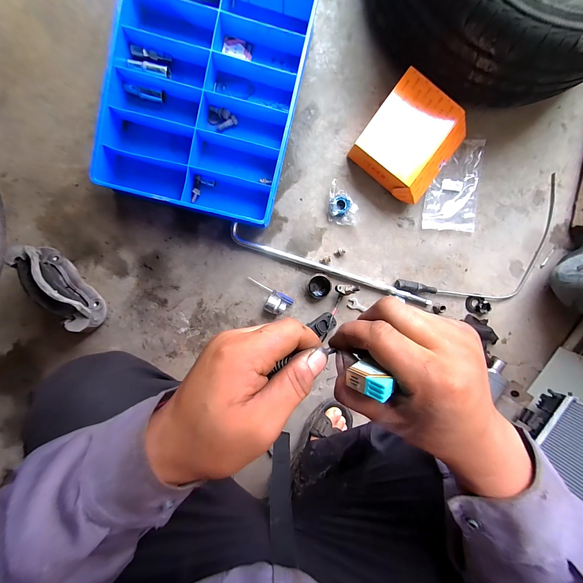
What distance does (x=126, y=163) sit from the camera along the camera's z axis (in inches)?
20.68

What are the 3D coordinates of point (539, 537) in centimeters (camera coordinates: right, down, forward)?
(16.3, 16.2, 16.4)

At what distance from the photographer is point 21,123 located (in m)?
0.505

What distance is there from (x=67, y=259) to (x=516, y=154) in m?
1.034

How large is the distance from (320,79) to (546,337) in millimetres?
815

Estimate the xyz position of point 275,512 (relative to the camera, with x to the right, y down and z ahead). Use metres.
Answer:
(-0.022, 0.302, 0.340)

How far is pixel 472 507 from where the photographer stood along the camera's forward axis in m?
0.174

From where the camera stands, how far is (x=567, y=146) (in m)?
0.575

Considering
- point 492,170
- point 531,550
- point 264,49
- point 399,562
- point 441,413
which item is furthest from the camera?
point 492,170

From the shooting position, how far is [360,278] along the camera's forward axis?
1.942ft

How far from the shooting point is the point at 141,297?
22.46 inches

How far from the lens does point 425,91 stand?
1.607ft

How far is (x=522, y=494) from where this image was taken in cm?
16.3

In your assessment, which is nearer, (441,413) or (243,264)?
(441,413)

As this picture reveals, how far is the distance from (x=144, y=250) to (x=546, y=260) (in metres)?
0.951

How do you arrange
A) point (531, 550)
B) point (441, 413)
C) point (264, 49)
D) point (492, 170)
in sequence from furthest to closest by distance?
point (492, 170) > point (264, 49) > point (531, 550) > point (441, 413)

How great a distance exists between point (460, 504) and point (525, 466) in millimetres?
52

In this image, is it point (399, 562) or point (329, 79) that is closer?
point (399, 562)

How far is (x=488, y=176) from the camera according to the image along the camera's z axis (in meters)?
0.578

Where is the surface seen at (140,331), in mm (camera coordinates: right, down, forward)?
(-361, 95, 593)

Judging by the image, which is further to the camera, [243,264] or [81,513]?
[243,264]

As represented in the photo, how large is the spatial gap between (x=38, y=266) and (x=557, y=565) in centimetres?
76.8

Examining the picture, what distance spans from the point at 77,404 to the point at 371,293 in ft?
1.790
